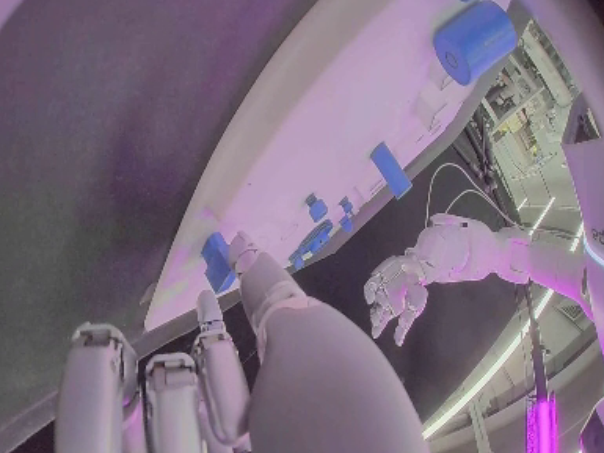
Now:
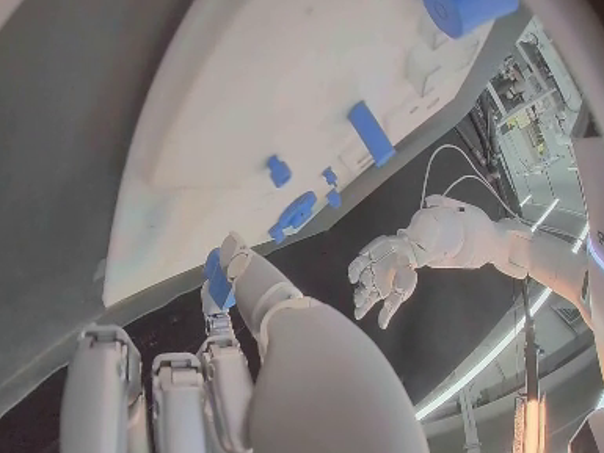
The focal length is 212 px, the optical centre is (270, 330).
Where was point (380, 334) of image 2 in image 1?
[394, 351]
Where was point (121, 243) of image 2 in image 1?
[172, 270]
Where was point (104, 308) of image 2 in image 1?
[144, 331]
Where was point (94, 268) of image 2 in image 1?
[143, 293]
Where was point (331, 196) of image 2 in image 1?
[344, 221]
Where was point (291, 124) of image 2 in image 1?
[327, 168]
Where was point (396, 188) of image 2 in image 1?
[401, 208]
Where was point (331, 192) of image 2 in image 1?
[344, 217]
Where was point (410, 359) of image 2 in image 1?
[421, 375]
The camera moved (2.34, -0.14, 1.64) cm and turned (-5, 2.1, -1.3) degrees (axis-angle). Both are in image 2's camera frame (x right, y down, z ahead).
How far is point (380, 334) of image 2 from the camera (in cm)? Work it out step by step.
Match in image 1: (394, 351)
Lens distortion: too large to triangulate
Depth by eye: about 110.7 cm
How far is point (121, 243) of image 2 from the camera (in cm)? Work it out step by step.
Match in image 1: (172, 270)
Lens distortion: too large to triangulate
Depth by eye: about 10.8 cm
